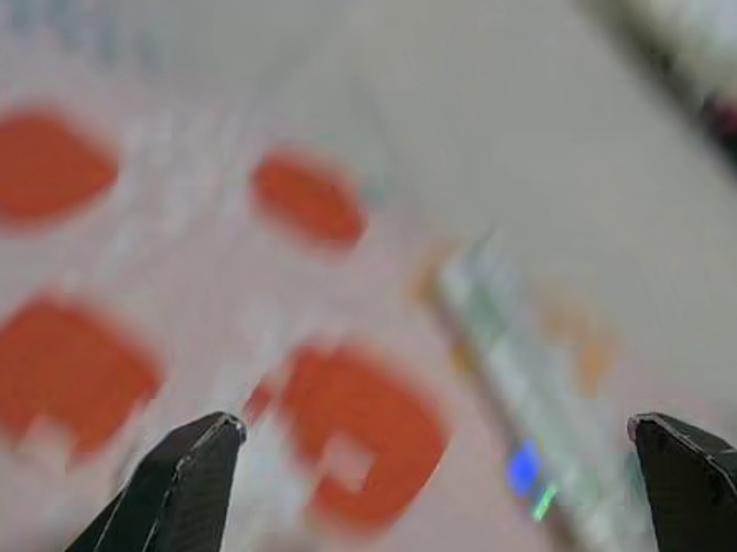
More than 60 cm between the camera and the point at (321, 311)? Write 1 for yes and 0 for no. 0
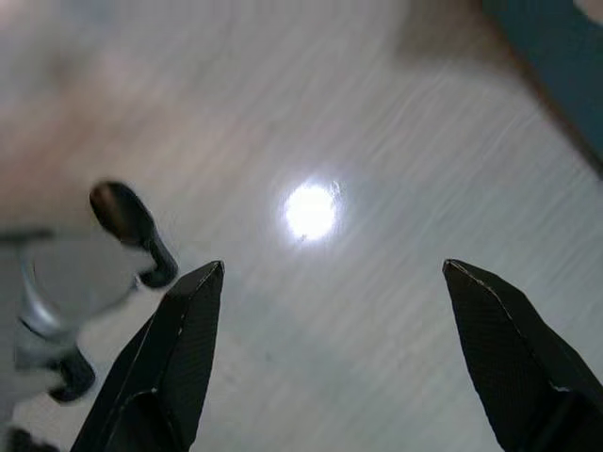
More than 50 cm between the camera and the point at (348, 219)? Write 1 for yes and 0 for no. 1
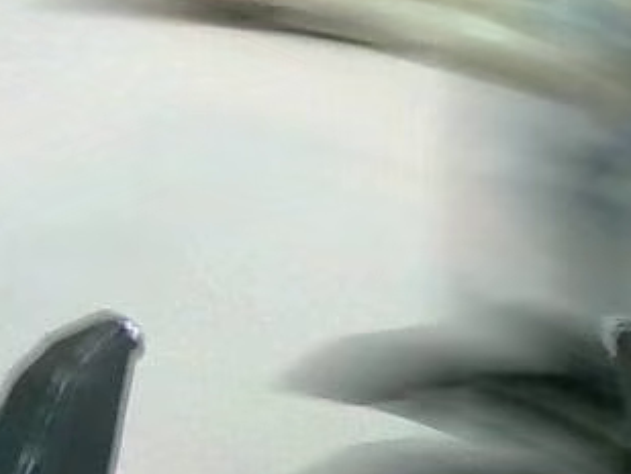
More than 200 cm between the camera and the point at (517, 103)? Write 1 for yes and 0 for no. 0
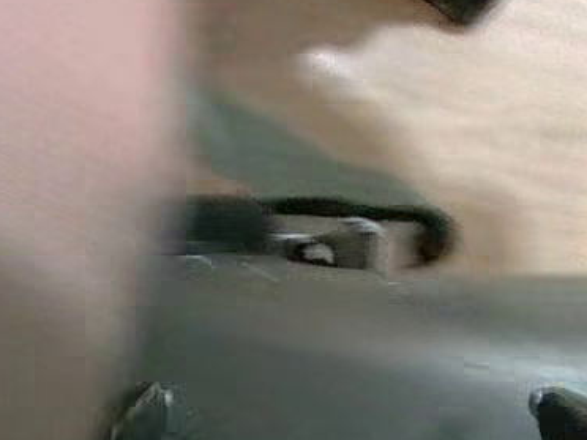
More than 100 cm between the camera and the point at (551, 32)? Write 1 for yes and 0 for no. 0
